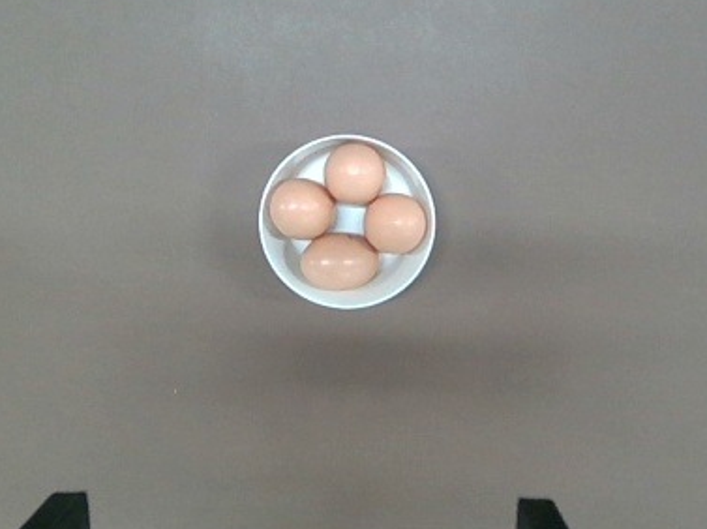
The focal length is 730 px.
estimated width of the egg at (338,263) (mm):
53
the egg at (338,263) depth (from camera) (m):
0.494
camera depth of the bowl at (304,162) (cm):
50.6
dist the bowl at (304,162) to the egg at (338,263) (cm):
7.5
